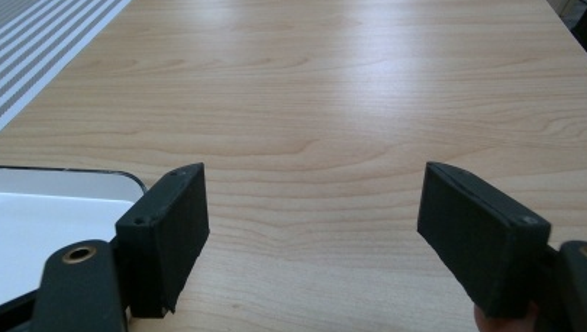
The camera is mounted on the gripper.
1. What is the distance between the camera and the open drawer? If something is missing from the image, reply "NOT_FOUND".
NOT_FOUND
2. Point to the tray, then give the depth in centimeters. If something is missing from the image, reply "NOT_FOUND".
(25, 208), 18.8 cm
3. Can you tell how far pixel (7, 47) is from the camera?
Roughly 35.0 cm
